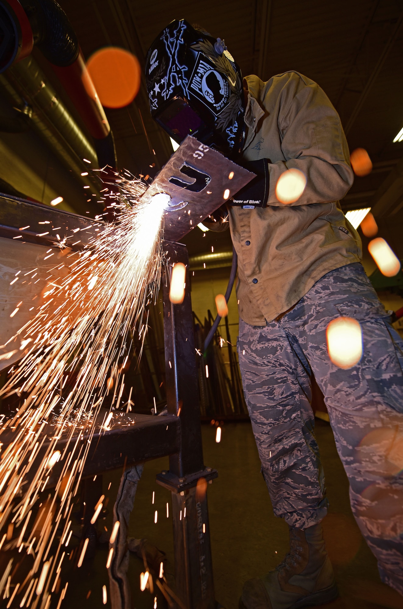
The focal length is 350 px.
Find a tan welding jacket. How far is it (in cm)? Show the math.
Position in the image: (302, 221)
Edges: (280, 313), (302, 75)
Size in pixels = sqrt((302 - 280)**2 + (313 - 75)**2) = 239 px
Real size ~ 59.7 cm
Distance from the camera = focal length * real size / size in pixels = 350 * 59.7 / 239 = 87.4 cm
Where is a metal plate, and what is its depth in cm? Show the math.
Position in the image: (195, 185)
Edges: (164, 237), (224, 157)
Size in pixels = sqrt((224 - 164)**2 + (237 - 157)**2) = 100 px
Real size ~ 20.6 cm
Distance from the camera = focal length * real size / size in pixels = 350 * 20.6 / 100 = 72.1 cm
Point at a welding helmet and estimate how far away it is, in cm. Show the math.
Position in the image: (195, 87)
Edges: (166, 27), (229, 154)
Size in pixels = sqrt((229 - 166)**2 + (154 - 27)**2) = 142 px
Real size ~ 36.7 cm
Distance from the camera = focal length * real size / size in pixels = 350 * 36.7 / 142 = 90.5 cm
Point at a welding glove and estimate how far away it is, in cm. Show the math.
Position in the image: (254, 186)
Edges: (245, 209), (265, 158)
Size in pixels = sqrt((265 - 245)**2 + (209 - 158)**2) = 55 px
Real size ~ 12.3 cm
Distance from the camera = focal length * real size / size in pixels = 350 * 12.3 / 55 = 78.3 cm
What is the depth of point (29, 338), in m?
0.71
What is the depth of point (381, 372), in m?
0.68
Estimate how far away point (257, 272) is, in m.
0.93
